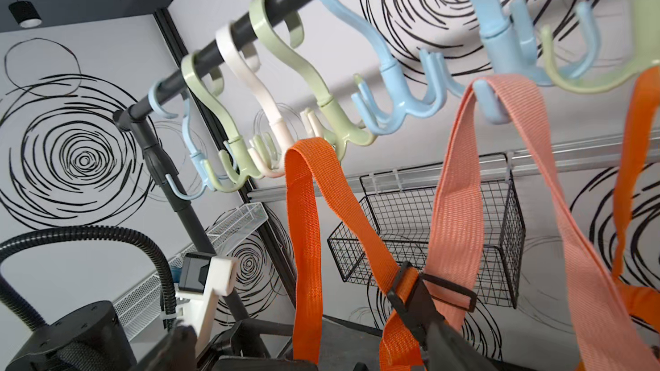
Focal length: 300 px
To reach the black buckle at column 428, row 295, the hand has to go right.
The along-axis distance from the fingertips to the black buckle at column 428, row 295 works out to 108 mm.
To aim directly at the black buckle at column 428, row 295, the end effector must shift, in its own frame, down.
